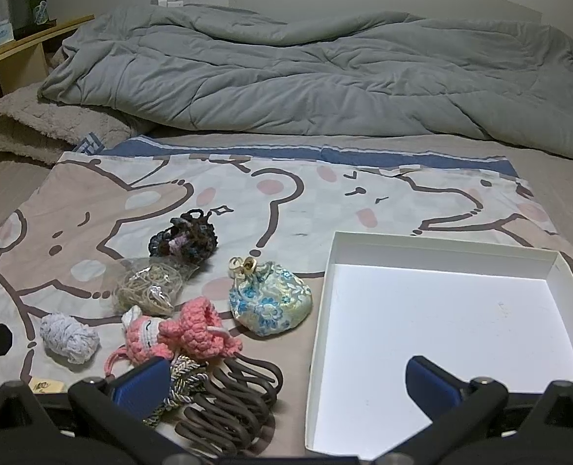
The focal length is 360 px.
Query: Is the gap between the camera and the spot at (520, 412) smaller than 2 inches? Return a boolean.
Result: False
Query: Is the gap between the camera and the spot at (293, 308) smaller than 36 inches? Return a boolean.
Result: True
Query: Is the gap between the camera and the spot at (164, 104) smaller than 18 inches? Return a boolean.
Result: False
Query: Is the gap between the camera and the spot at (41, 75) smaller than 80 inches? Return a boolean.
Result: True
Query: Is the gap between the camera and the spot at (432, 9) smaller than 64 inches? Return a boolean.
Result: True
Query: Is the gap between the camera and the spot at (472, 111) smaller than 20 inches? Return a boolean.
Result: False
